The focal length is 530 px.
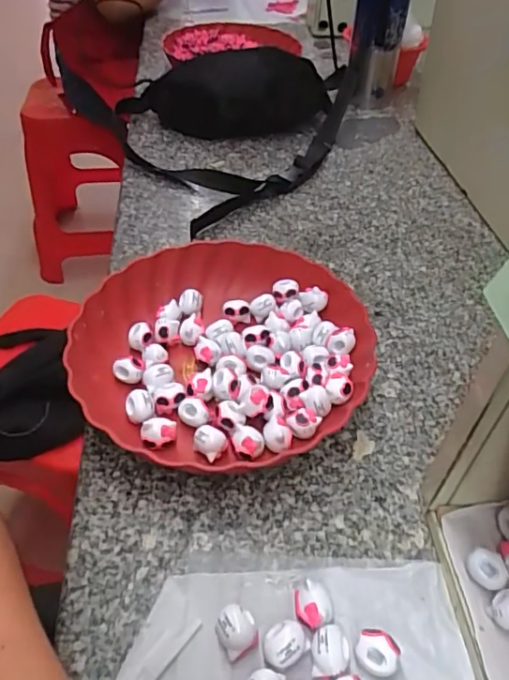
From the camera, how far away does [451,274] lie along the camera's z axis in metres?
0.572

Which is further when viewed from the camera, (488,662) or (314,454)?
(314,454)

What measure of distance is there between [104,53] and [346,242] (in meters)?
1.040

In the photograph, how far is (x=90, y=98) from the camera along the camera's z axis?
56.14 inches

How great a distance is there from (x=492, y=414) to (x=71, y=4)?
1.381m

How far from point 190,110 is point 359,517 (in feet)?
2.113

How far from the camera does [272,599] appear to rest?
34.3 centimetres

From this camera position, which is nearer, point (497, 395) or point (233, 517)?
point (497, 395)

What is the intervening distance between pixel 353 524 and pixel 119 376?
222 millimetres

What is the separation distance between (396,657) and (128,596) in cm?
16.5

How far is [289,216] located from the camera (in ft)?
2.137

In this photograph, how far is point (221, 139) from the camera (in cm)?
80.2

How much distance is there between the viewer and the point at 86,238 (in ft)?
5.625

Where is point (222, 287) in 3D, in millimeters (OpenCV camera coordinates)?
(-31, -52, 518)

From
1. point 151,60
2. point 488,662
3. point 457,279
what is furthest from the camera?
point 151,60

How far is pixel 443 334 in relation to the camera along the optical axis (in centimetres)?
50.9

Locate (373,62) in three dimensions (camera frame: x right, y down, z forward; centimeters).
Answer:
(18.9, -44.0, 81.7)

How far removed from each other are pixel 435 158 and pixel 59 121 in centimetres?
119.5

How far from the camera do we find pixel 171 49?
99.9 centimetres

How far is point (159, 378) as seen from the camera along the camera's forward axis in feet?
1.445

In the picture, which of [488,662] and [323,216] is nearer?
[488,662]

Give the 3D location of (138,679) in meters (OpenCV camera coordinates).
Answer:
(-0.064, 0.189, 0.309)

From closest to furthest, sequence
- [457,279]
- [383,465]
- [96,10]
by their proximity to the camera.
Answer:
1. [383,465]
2. [457,279]
3. [96,10]
